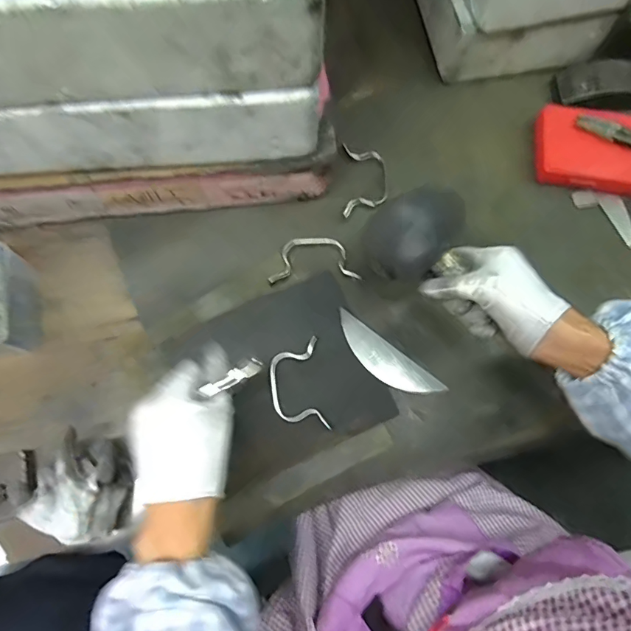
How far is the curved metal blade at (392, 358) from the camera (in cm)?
49.7
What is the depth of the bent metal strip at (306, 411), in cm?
47.2
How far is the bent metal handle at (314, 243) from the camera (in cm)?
52.0
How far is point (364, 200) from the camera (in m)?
0.541
